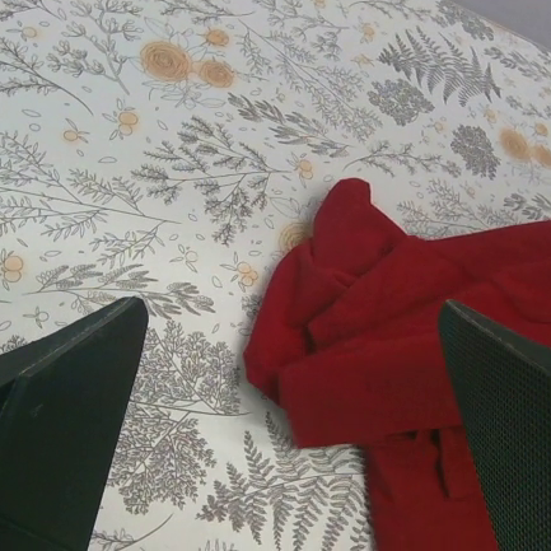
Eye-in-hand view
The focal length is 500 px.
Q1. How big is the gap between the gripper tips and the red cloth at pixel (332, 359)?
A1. About 14.6 centimeters.

